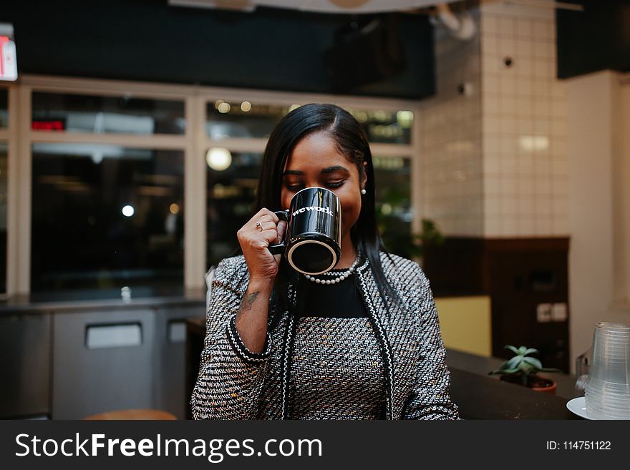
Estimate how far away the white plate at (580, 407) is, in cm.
94.4
